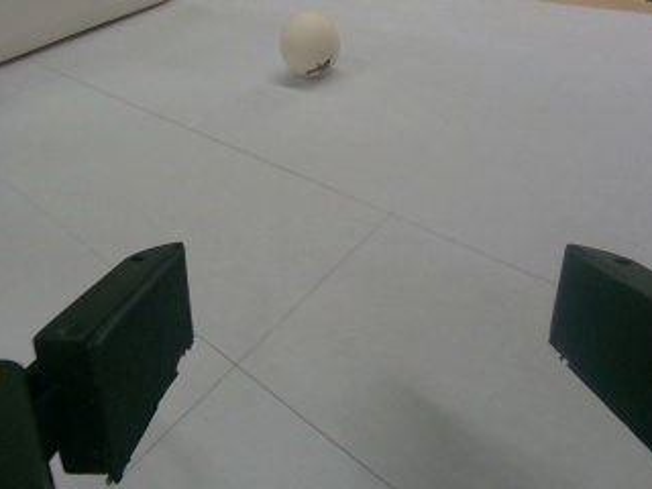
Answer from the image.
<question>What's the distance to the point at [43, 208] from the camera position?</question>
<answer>22.2 cm.</answer>
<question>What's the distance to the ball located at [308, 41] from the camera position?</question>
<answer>27.8 cm.</answer>
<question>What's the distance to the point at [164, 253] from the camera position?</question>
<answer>9.1 cm.</answer>
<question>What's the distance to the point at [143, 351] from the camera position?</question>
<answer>7.6 cm.</answer>
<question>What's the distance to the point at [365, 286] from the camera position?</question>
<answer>16.9 cm.</answer>
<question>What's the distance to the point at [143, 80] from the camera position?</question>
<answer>32.3 cm.</answer>
